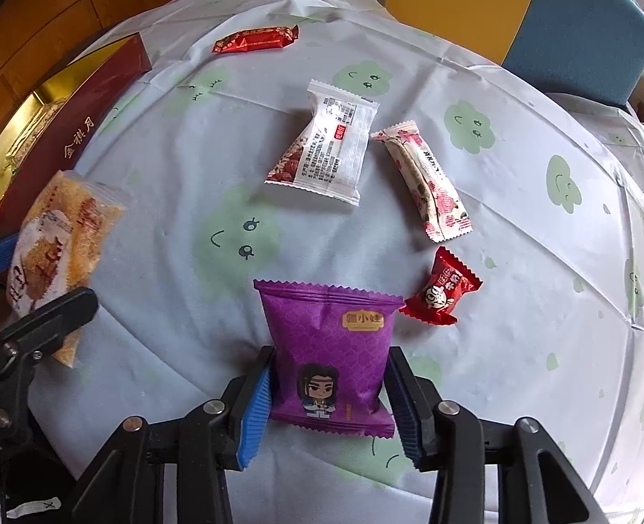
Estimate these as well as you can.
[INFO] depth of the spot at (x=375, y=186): 6.1 inches
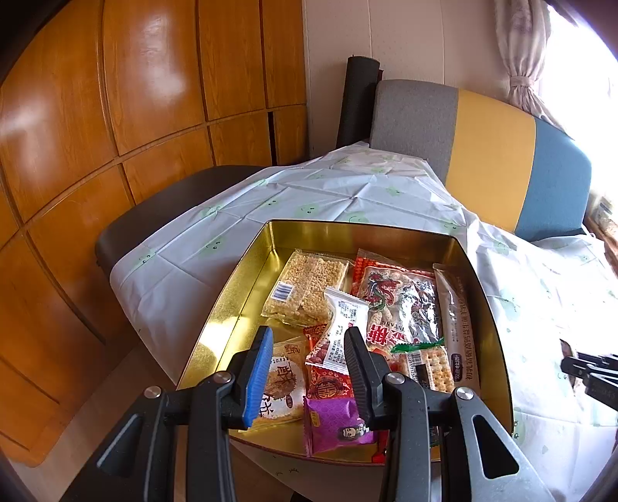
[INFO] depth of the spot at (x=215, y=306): 8.4 inches
